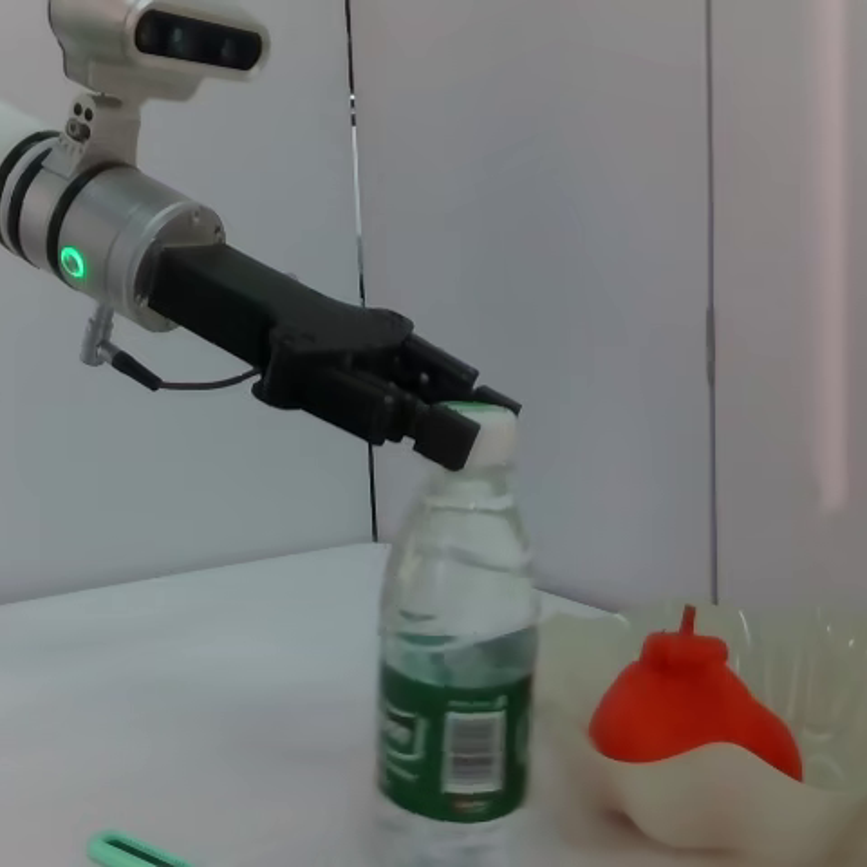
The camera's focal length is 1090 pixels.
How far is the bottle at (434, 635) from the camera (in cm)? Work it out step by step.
Actual size ≈ 5.5 cm
Opposite edges: (381, 633), (534, 639)
Apparent size = sqrt((534 - 381)^2 + (639 - 633)^2) = 153 px
Depth = focal length * actual size / apparent size = 1090 * 5.5 / 153 = 39.2 cm
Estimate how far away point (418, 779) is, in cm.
39.1
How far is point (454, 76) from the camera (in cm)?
85.8
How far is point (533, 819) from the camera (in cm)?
47.7
